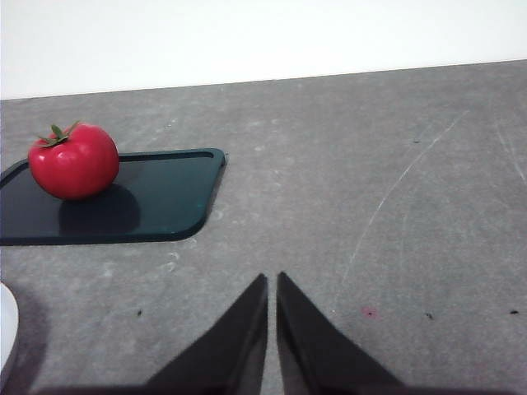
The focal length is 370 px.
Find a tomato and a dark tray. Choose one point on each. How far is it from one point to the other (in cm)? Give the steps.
Tomato: at (74, 162), depth ≈ 35.0 cm
Dark tray: at (160, 197), depth ≈ 38.0 cm
Gap in the image plane ≈ 7.8 cm
Depth gap = 38.0 - 35.0 = 3.0 cm
Total distance = √(gap in the image plane² + depth gap²) = √(7.8² + 3.0²) = 8.4 cm
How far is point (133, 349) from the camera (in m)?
0.240
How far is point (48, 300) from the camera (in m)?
0.281
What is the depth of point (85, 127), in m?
0.373
